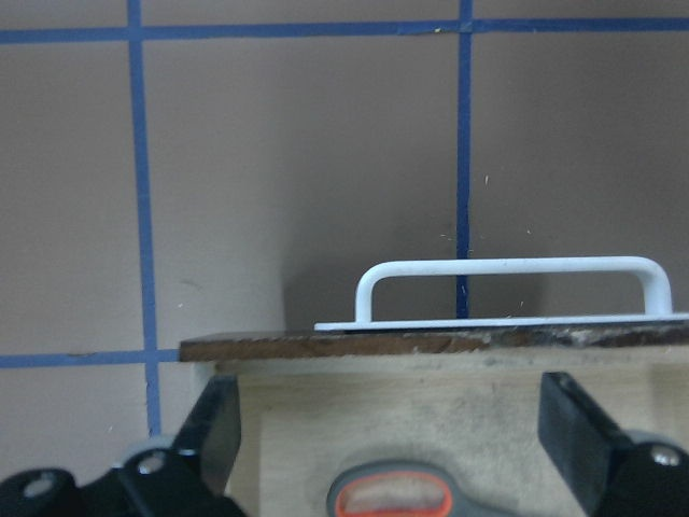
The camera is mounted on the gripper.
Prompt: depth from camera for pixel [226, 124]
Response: The camera is 372 mm from pixel [226, 124].

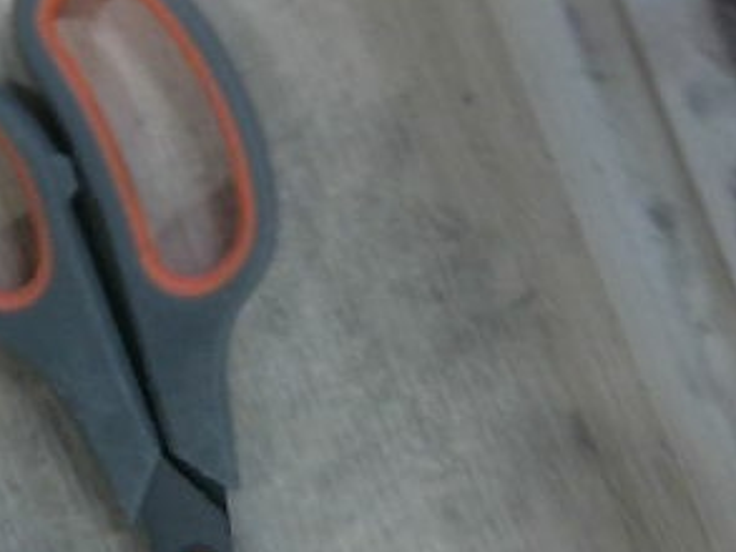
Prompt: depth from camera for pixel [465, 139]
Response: The camera is 230 mm from pixel [465, 139].

